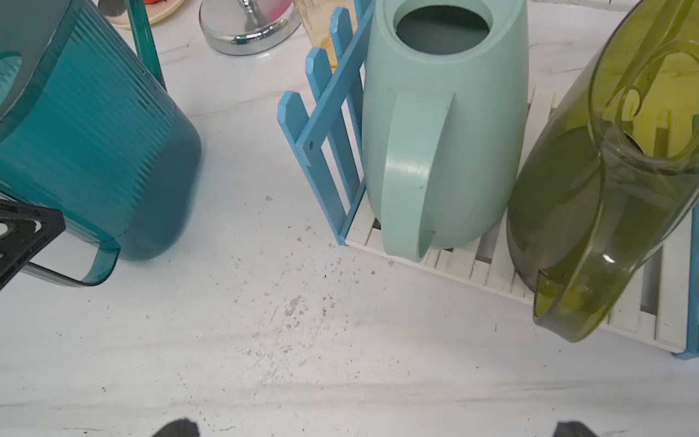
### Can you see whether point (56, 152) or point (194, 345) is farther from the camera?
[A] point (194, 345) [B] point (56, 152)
A

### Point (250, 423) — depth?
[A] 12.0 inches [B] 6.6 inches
A

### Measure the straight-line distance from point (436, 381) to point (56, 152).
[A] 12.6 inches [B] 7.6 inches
A

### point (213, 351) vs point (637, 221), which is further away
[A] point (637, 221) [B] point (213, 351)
B

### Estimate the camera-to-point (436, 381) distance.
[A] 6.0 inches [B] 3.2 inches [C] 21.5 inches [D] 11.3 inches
D

